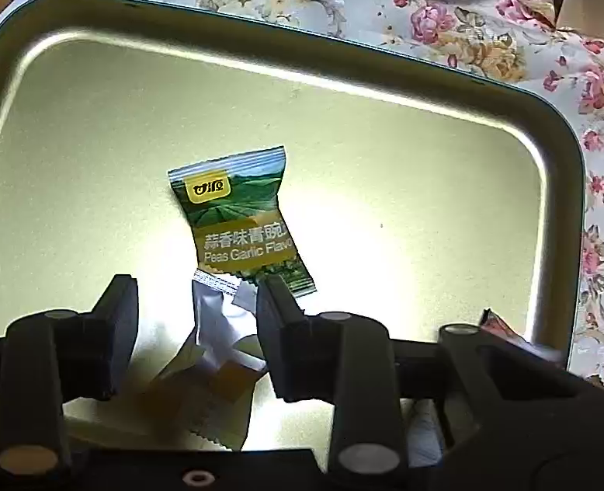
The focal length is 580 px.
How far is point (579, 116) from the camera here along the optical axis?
0.963 feet

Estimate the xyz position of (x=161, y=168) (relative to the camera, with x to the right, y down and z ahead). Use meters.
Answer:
(-0.066, -0.036, 0.263)

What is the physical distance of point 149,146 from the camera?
0.866ft

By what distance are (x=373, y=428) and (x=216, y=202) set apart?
184 mm

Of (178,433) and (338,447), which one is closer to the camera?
(338,447)

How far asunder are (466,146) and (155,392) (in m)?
0.190

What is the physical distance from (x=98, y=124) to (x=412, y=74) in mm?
156

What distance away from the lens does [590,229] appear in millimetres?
291

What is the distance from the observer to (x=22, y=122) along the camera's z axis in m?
0.255

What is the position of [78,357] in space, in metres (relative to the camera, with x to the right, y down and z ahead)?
(-0.040, 0.021, 0.099)

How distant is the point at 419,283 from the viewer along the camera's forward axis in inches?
10.74

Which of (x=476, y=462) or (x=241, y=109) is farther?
(x=241, y=109)

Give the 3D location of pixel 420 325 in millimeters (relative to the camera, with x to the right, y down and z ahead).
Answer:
(56, 39, 270)

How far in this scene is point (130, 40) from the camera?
0.883ft

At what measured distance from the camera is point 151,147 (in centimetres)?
26.4

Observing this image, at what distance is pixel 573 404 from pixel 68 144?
24.7 cm

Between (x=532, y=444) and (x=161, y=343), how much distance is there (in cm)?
20.6

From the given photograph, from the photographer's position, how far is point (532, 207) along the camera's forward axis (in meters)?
0.287

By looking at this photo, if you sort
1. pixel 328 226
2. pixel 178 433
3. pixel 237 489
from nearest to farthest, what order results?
1. pixel 237 489
2. pixel 178 433
3. pixel 328 226

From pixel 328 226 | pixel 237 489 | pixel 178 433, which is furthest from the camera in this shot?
pixel 328 226

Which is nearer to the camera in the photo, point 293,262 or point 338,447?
point 338,447

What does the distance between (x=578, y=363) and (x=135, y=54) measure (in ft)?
0.920

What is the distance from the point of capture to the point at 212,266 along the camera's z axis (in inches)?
9.89
